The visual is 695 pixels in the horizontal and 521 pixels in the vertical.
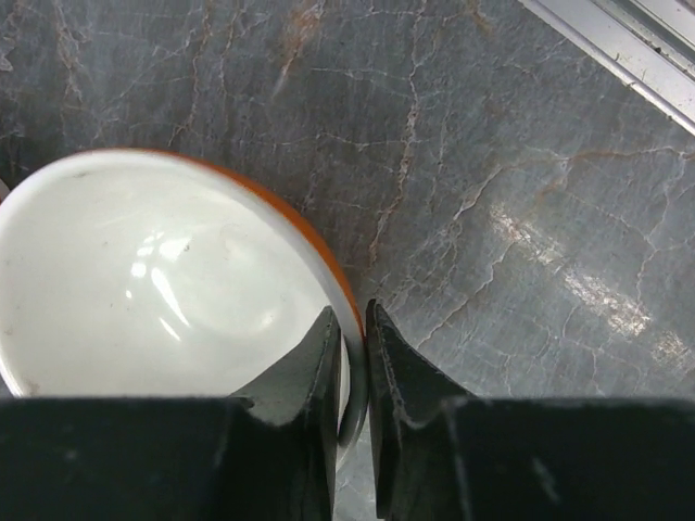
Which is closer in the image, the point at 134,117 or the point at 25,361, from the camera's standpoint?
the point at 25,361

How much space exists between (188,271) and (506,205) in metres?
0.114

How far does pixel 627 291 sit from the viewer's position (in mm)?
160

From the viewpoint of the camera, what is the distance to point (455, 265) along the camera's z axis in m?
0.170

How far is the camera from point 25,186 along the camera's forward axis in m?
0.124

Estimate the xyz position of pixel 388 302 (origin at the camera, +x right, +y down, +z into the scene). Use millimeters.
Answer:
(15, 16, 178)

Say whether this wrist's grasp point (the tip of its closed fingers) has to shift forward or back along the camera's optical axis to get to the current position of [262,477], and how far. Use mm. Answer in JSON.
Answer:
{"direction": "back", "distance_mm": 102}

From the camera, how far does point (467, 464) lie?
0.113 feet

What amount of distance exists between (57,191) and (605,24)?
171mm

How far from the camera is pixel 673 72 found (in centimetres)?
14.4

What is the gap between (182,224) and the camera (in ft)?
0.514

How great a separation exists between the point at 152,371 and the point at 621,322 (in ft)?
0.547

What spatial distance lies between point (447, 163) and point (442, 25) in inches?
1.78

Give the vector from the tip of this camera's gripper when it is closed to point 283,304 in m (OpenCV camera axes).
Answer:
(-0.024, -0.002, 0.014)

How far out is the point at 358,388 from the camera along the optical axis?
12.4 centimetres

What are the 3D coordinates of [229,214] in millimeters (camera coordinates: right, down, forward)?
(-39, -15, 155)

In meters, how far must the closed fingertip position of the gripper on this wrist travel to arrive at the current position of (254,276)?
0.039

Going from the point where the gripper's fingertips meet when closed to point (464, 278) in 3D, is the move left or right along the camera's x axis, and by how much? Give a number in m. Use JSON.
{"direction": "right", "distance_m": 0.040}

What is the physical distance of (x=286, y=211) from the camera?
12.9 cm

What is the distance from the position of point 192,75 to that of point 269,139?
3.7 centimetres

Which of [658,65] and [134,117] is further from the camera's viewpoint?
[134,117]

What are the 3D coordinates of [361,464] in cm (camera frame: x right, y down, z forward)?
(0.6, 8.5, 19.5)

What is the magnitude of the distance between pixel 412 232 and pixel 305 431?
11.8 centimetres

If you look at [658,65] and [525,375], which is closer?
[658,65]

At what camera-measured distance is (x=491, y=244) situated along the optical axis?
0.166 meters
